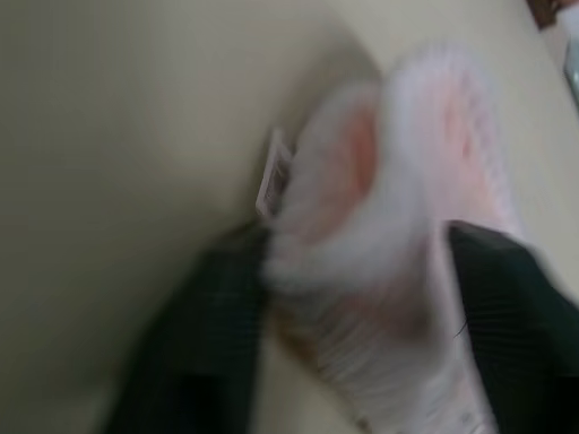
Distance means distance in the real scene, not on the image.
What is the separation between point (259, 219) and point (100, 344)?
0.037m

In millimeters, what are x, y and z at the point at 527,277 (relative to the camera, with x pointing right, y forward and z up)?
(40, 72, -10)

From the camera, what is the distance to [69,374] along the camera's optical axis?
0.071 m

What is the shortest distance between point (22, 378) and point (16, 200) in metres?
0.026

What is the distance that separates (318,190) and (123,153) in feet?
0.132

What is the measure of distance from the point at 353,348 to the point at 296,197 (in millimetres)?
34

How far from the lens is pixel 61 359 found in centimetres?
7.1

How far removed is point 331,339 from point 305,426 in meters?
0.019

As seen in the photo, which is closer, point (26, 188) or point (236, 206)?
point (26, 188)

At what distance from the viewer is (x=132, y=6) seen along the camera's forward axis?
3.43 inches

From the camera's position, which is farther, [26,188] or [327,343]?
[327,343]

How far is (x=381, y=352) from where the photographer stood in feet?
0.306

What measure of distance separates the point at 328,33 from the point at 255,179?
62 mm

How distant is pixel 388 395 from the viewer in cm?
9.8

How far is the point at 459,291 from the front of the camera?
0.275 feet

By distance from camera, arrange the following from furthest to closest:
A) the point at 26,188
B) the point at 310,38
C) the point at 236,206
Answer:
the point at 310,38 > the point at 236,206 > the point at 26,188

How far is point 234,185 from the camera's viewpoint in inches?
3.61

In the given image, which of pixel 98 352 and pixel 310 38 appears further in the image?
pixel 310 38

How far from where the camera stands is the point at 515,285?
0.071 metres

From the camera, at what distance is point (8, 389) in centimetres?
6.6

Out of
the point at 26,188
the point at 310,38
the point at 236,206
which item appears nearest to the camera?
the point at 26,188

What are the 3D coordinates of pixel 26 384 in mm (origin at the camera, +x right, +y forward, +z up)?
(-38, 68, -24)

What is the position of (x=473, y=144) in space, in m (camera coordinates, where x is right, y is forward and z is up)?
(0.062, 0.145, 0.024)
